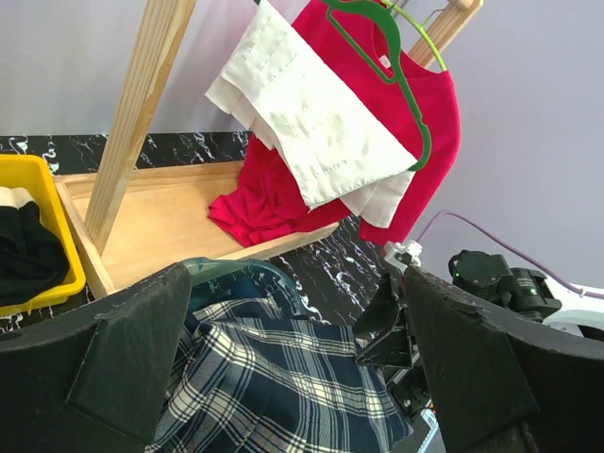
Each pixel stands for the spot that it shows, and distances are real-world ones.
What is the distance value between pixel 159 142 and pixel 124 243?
30.2 cm

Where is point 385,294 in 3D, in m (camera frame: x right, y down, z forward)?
(0.128, 0.101, 0.572)

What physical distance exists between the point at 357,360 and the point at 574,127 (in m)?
0.69

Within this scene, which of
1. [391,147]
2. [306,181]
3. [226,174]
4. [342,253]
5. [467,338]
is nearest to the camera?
[467,338]

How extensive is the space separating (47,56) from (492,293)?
741mm

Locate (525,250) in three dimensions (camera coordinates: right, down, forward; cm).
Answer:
(54.1, 5.0, 88.9)

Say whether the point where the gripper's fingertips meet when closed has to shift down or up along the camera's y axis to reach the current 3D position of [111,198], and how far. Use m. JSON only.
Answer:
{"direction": "up", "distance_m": 0.061}

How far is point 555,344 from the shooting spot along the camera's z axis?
0.07m

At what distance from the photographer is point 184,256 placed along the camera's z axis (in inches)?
26.70

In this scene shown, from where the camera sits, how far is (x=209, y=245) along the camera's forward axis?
724 millimetres

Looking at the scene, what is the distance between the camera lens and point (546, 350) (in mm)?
67

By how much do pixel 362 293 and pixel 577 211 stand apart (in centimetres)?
50.9

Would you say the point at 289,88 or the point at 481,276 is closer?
the point at 481,276

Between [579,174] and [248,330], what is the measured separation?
2.548 feet

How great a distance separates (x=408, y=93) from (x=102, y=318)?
0.56m

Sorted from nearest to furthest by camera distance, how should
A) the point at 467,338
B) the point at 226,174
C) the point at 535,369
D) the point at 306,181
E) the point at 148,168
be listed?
the point at 535,369 < the point at 467,338 < the point at 306,181 < the point at 148,168 < the point at 226,174

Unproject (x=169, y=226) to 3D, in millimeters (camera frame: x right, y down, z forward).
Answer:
(-255, -6, 699)

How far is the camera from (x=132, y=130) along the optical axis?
411 mm

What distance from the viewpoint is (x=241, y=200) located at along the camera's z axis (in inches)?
31.37

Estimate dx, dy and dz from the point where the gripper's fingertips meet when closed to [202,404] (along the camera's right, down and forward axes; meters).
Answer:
(-0.105, 0.165, 0.237)

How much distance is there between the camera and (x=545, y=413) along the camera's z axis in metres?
0.07

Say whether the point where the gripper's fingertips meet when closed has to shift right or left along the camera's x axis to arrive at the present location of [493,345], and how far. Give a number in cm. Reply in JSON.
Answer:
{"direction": "right", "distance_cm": 4.5}

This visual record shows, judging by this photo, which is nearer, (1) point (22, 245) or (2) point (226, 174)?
(1) point (22, 245)

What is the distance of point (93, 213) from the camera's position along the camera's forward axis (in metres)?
0.52

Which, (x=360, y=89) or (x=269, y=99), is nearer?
(x=269, y=99)

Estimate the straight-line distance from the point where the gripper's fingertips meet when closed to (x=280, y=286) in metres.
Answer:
0.53

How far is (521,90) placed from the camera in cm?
82.0
